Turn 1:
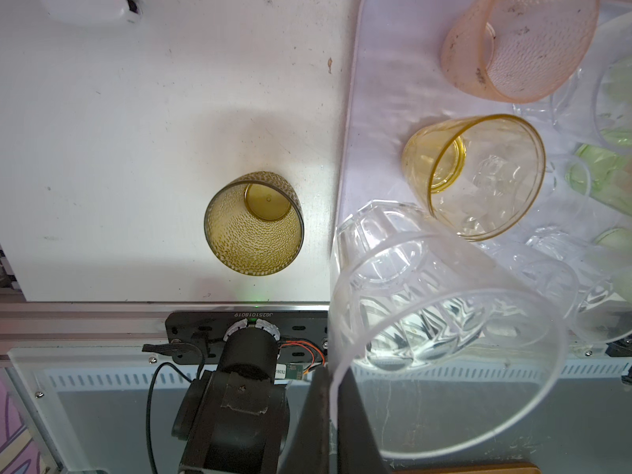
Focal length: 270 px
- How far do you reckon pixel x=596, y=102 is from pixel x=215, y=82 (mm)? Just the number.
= 359
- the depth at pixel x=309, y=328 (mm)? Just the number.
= 330
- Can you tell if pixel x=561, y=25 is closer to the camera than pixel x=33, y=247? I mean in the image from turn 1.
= yes
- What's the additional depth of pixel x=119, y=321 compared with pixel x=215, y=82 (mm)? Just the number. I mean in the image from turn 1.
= 95
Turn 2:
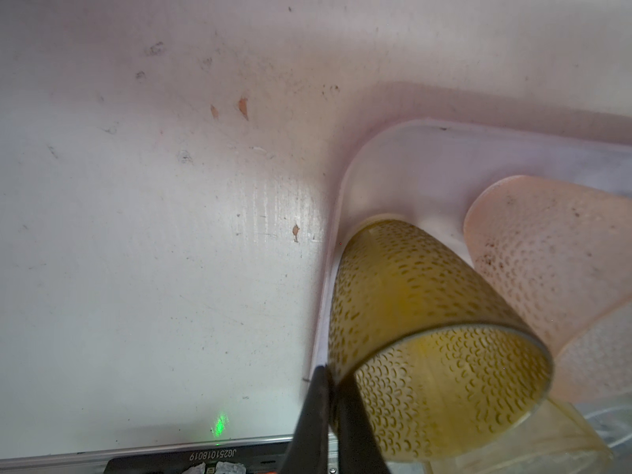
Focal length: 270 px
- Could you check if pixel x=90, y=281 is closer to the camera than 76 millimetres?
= no
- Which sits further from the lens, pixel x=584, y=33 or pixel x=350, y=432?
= pixel x=584, y=33
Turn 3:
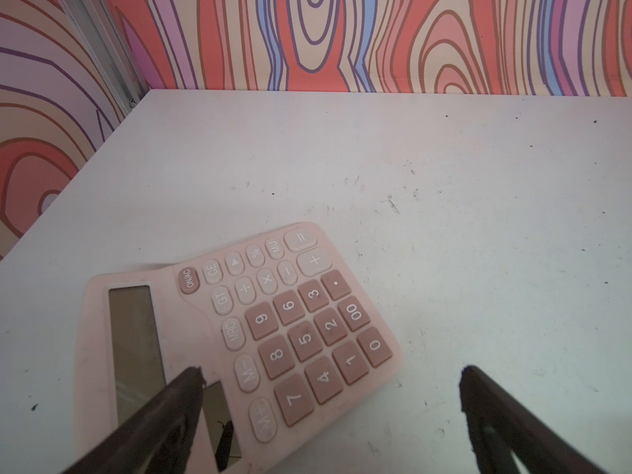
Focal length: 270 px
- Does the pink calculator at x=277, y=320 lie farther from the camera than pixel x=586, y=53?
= no
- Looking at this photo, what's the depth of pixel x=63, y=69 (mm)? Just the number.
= 317
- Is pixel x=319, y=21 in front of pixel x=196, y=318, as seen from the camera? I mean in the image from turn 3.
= no
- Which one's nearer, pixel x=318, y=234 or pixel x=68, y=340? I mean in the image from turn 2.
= pixel x=318, y=234
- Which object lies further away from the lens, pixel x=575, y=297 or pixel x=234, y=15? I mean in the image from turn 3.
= pixel x=234, y=15
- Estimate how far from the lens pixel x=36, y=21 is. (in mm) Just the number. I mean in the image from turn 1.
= 213
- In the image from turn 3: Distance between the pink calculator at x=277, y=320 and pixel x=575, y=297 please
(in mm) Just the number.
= 208
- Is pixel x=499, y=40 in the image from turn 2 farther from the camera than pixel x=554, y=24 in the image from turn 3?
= no
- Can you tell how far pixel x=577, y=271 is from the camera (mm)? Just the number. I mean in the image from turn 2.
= 82
